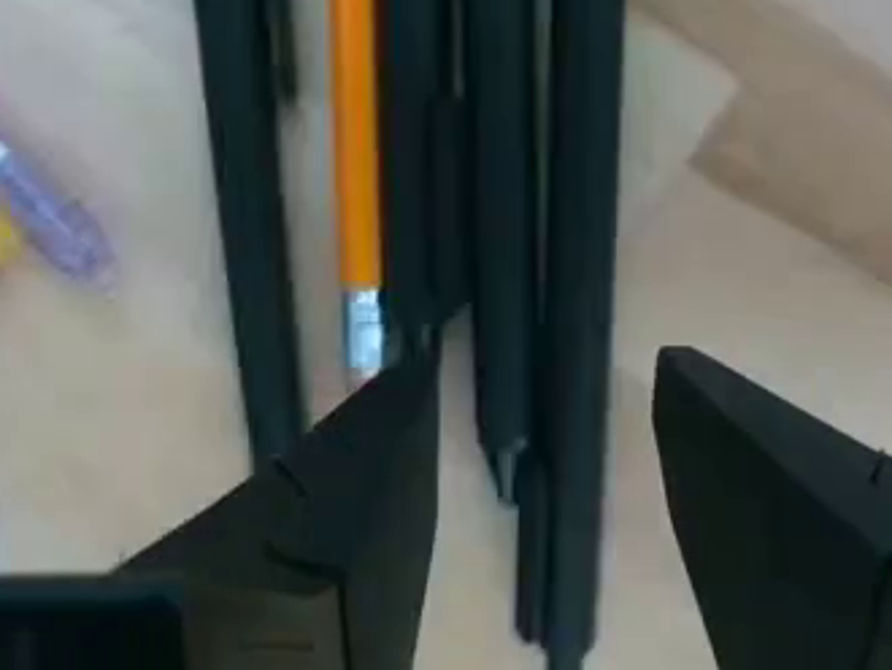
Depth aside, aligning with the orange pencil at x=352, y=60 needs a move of 3.0 cm to the left and 3.6 cm up.
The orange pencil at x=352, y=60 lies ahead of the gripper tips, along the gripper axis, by 3.4 cm.
